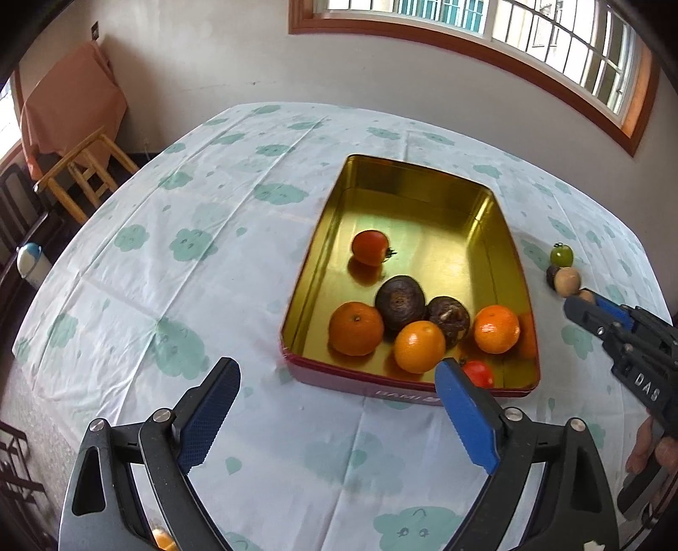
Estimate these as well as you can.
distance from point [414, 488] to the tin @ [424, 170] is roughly 29 cm
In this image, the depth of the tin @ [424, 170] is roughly 26 cm.
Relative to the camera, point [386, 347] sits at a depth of 19 cm.
